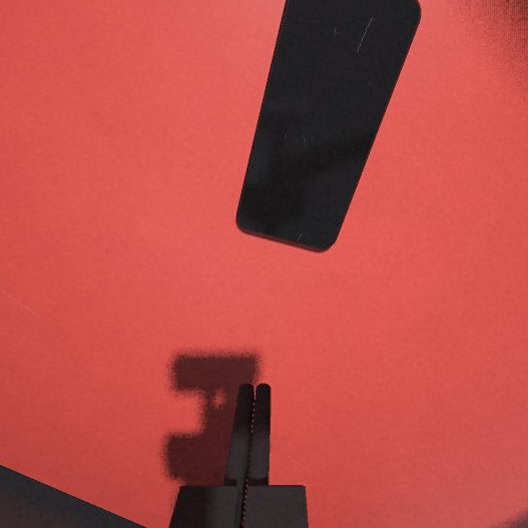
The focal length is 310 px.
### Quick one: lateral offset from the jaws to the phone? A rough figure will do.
Right 4cm.

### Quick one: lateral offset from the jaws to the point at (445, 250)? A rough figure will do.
Right 14cm.

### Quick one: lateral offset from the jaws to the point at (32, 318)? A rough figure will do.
Left 20cm.

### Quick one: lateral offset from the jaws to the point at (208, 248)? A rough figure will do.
Left 4cm.

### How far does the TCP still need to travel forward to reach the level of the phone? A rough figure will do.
Approx. 10cm.

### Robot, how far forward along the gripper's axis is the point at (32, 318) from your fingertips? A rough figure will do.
Approx. 12cm.

